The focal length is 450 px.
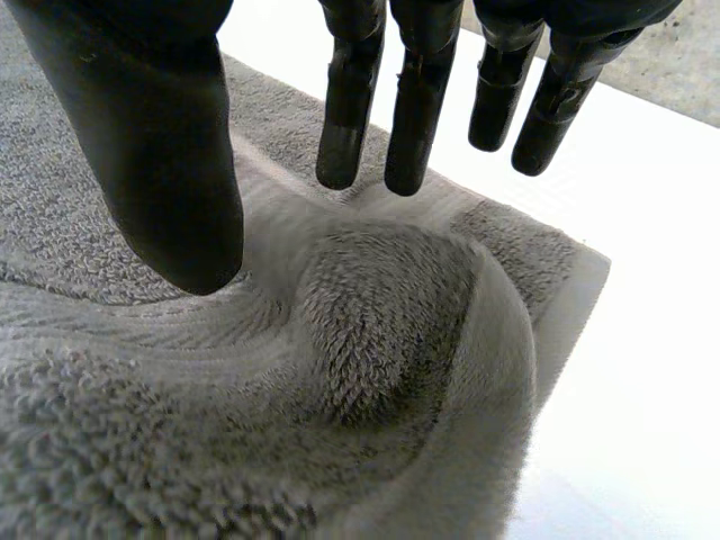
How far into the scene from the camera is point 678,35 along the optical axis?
18.88 inches

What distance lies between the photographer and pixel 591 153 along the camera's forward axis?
41.0cm

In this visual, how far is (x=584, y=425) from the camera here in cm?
25.0

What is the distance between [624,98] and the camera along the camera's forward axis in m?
0.503

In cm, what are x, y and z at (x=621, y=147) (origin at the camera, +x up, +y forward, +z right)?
(11.5, 42.5, 25.7)

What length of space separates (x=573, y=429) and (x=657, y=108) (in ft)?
1.394

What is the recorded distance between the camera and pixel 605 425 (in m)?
0.251

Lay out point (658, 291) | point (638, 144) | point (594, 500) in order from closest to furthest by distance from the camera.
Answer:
point (594, 500) → point (658, 291) → point (638, 144)

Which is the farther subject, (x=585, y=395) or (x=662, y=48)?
(x=662, y=48)

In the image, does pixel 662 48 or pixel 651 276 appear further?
pixel 662 48

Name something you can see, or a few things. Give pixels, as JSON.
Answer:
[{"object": "towel", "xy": [372, 325]}]

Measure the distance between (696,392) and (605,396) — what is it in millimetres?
65

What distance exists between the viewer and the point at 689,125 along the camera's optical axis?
0.476m

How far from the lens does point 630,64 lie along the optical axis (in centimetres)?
51.6

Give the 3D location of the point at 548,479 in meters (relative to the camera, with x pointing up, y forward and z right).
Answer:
(-0.113, 0.232, 0.101)

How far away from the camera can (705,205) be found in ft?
1.240

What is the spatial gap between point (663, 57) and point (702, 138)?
11.0cm

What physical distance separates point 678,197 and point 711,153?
0.348 ft
